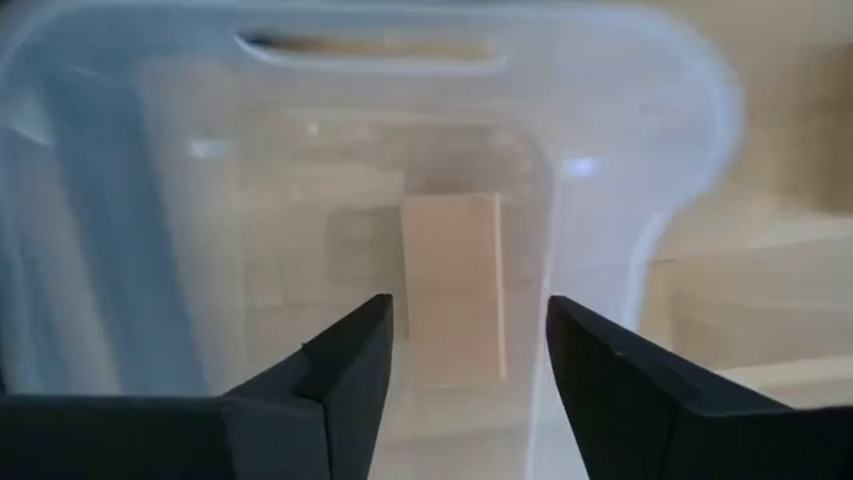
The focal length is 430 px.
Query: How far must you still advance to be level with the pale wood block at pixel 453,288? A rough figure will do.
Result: Approximately 4 cm.
